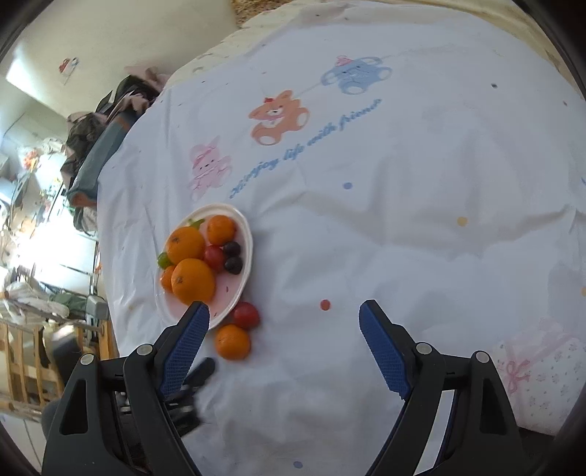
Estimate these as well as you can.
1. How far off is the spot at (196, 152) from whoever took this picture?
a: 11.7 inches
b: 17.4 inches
b
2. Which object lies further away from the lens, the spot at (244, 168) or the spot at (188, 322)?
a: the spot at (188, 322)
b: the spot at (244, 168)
b
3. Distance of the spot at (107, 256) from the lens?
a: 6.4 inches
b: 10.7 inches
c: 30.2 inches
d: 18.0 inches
d
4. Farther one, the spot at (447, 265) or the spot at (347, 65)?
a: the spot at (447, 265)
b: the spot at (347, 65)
b
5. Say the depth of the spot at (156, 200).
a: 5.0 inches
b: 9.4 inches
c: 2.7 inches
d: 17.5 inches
d
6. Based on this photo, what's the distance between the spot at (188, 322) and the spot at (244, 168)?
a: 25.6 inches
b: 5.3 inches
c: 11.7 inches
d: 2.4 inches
c
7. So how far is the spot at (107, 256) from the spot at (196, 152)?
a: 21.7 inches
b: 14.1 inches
b
